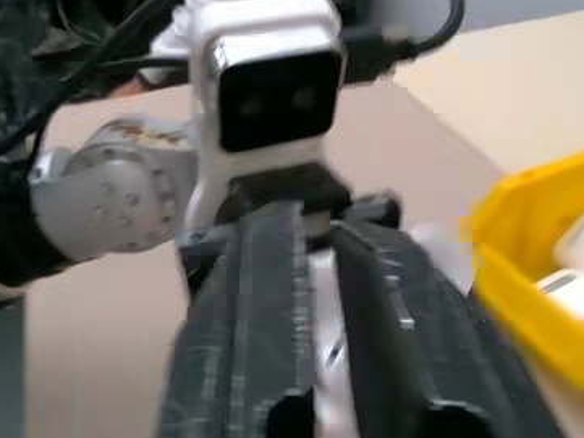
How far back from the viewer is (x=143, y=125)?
0.314 metres

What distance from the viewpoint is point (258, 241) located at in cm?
8.3

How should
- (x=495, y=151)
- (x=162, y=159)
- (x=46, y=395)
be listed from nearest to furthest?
1. (x=162, y=159)
2. (x=46, y=395)
3. (x=495, y=151)

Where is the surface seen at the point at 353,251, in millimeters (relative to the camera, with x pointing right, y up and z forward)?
(8, -4, 87)

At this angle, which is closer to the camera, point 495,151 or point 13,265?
point 13,265

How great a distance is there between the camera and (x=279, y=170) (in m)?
0.218

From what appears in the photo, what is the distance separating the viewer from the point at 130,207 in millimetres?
304

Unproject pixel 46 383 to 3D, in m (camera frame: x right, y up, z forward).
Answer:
(-0.143, -0.096, 0.367)

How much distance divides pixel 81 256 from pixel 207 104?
16.5 cm

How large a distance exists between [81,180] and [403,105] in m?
0.415

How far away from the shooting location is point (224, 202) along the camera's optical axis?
8.64 inches

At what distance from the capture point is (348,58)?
206mm

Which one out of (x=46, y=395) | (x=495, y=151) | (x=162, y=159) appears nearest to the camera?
(x=162, y=159)

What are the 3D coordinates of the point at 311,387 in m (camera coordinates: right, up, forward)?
(0.002, -0.017, 0.064)

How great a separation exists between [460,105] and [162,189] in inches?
16.42

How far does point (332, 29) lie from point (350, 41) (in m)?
0.016

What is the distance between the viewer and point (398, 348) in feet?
0.225

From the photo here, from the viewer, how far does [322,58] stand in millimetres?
189

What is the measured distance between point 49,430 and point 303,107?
24.7cm

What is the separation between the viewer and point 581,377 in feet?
1.148

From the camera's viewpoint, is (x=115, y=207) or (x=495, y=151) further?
(x=495, y=151)

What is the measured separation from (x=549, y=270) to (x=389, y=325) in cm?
41.1
